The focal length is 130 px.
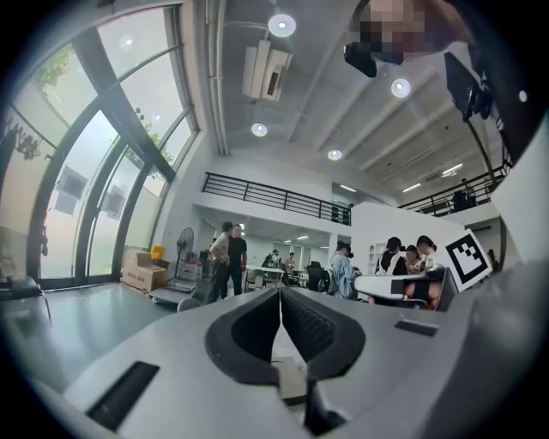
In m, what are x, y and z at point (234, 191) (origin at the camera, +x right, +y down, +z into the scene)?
(-1.533, -1.060, 4.406)

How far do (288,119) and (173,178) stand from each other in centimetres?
433.7

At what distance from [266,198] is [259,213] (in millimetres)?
693

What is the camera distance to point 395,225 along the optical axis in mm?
3161

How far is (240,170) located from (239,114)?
2.134 metres

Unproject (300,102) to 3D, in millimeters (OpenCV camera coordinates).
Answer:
(760, -3973, 3381)

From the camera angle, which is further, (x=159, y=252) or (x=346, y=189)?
(x=346, y=189)

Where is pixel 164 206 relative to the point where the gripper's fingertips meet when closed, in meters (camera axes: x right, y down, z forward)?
(-2.818, -0.431, 2.485)

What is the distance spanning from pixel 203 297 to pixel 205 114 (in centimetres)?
464.8

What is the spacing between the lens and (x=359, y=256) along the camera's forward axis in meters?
4.133

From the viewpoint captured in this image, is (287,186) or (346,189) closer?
(287,186)

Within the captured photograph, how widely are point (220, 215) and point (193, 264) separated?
8.368ft

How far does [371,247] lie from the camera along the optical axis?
3746 millimetres

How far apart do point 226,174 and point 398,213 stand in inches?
236.19

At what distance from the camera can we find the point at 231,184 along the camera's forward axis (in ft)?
14.554

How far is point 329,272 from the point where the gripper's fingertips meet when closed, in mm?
1832

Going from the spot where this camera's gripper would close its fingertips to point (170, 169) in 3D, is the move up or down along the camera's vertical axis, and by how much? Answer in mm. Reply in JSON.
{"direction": "up", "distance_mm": 1348}

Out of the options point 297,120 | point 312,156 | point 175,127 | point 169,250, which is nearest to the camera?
point 175,127

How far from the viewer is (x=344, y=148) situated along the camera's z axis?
5011 millimetres

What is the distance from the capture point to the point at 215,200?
4.050 m

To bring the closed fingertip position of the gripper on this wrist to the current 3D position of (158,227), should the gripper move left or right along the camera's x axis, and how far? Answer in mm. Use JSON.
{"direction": "left", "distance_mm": 2866}

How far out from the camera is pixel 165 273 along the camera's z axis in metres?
1.953

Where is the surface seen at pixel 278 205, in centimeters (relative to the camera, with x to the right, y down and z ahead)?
(2.0, -58.6, 468.2)

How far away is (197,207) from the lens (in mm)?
4206

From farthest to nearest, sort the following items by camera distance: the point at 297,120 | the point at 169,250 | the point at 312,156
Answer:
the point at 312,156 > the point at 297,120 > the point at 169,250

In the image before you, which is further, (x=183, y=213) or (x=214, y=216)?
(x=214, y=216)

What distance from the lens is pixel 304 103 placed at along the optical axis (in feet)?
10.953
